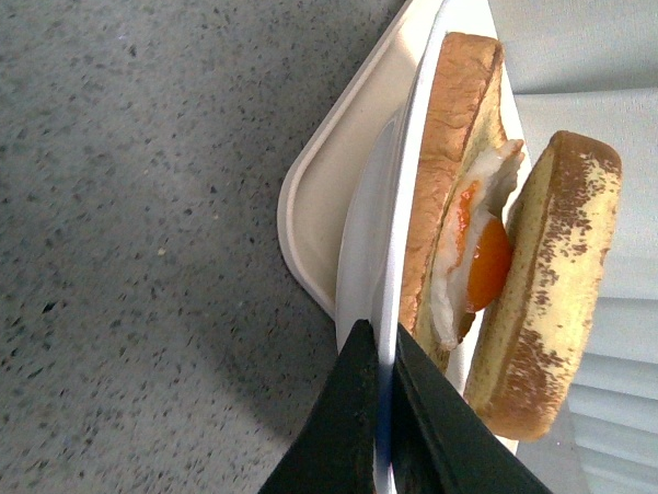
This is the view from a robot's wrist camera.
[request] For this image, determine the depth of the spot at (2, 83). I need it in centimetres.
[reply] 10.5 centimetres
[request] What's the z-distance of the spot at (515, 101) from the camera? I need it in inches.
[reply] 13.7 inches
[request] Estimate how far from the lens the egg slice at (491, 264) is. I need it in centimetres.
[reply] 13.7 centimetres
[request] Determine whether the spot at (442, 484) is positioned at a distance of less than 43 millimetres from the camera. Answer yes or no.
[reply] no
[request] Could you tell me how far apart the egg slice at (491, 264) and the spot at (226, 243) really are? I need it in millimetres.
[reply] 90 millimetres
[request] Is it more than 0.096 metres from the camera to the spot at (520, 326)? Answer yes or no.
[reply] yes
